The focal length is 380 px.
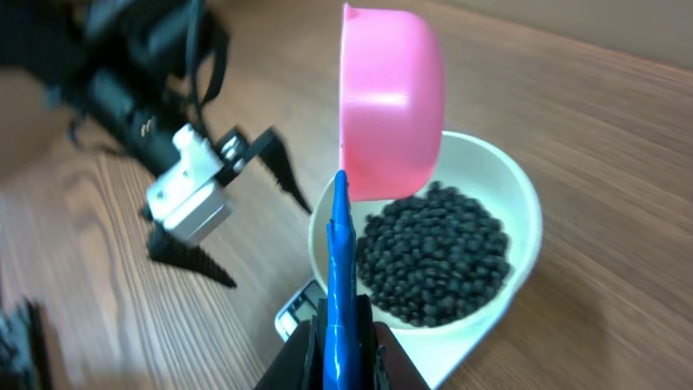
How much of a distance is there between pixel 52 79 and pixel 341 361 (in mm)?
275

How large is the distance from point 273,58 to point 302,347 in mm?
652

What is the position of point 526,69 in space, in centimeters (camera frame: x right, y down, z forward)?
(21.4, -14.9, 45.2)

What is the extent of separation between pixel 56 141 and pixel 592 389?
0.964 m

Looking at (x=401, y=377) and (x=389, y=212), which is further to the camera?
(x=389, y=212)

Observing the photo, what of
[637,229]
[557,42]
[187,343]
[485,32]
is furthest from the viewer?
[485,32]

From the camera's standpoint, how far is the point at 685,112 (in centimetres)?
36.0

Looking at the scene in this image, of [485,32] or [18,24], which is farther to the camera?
[485,32]

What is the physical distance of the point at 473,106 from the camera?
450 mm

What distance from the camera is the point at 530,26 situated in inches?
19.18

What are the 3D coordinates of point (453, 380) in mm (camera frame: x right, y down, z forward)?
(88, 151, 307)

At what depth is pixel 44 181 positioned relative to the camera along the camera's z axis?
713mm

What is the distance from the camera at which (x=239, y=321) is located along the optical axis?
405mm

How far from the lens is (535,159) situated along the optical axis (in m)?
0.387

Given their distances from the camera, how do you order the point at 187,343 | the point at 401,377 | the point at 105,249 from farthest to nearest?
the point at 105,249, the point at 187,343, the point at 401,377

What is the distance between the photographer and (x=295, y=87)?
0.591 meters

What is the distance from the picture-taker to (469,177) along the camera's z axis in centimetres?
32.7

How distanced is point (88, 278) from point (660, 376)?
63.6cm

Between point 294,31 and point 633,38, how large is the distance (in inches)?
19.79

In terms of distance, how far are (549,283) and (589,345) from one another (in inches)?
2.12

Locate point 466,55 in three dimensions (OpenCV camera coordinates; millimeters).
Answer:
(158, -182, 499)

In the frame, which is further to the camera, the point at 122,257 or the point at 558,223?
the point at 122,257

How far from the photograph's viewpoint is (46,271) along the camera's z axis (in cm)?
56.5
